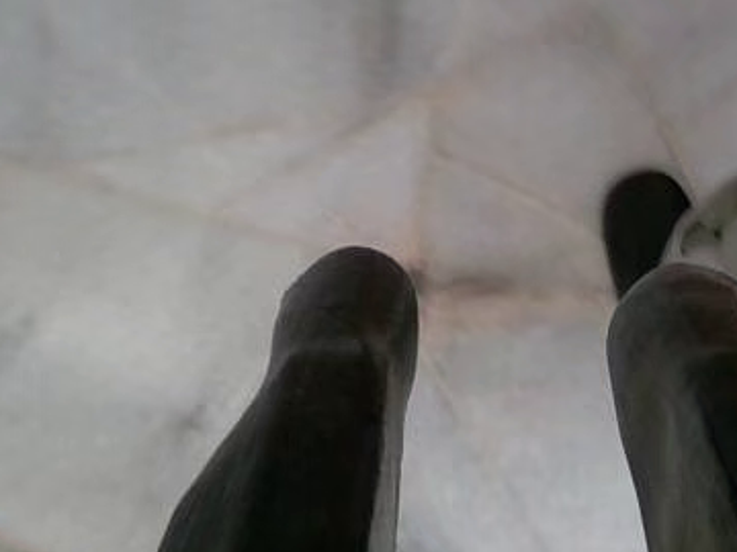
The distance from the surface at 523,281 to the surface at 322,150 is 0.181 metres.
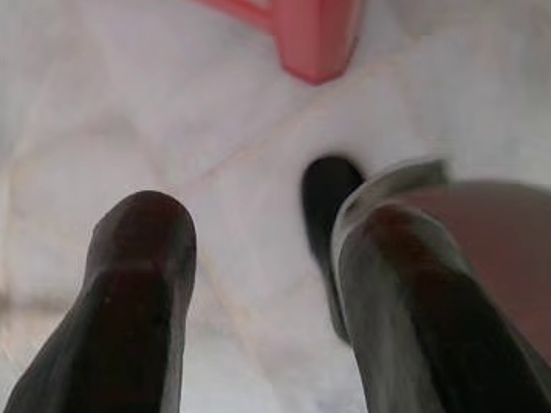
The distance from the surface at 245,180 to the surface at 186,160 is 0.064 metres.
